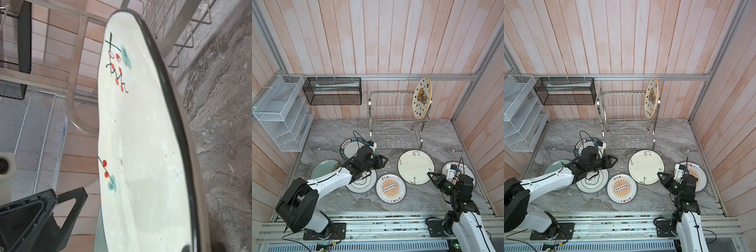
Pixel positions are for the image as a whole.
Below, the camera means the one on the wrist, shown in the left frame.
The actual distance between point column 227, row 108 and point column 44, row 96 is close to 0.773 m.
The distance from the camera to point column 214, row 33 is 0.313 m.
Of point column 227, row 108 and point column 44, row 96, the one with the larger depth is point column 44, row 96.
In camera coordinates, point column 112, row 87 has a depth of 0.214 m.
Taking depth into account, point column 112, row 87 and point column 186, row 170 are 0.140 m apart.
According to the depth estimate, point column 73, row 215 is 0.362 m from the camera.
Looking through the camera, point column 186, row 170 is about 0.085 m away.
